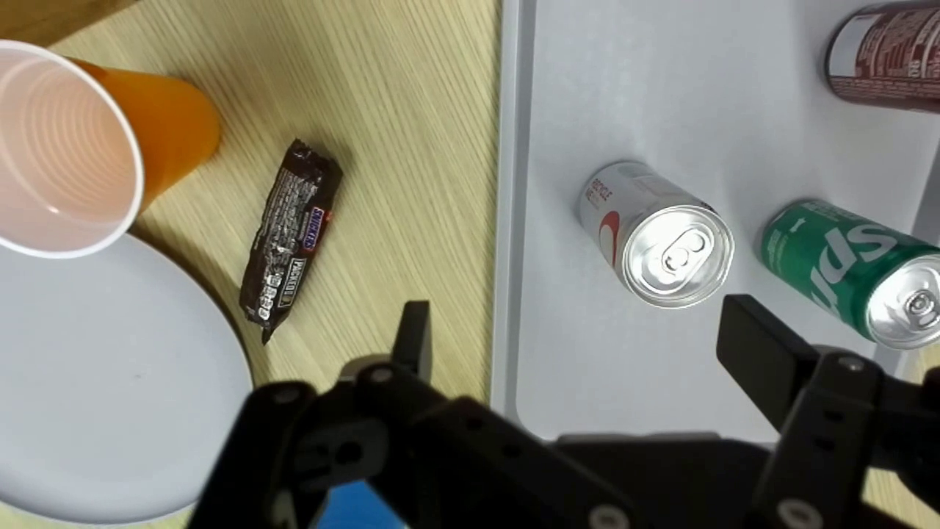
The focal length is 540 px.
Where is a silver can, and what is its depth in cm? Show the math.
Pixel: (664, 239)
Endpoints: (615, 271), (692, 195)
Size in the image = √((692 − 615)² + (271 − 195)²) = 108 px
True size ≈ 5.1 cm
Distance = focal length × true size / size in the image = 540 × 5.1 / 108 = 25.5 cm
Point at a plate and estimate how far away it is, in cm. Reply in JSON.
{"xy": [125, 375], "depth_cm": 39.7}
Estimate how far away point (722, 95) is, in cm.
33.4
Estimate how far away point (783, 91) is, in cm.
33.3
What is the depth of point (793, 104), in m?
0.336
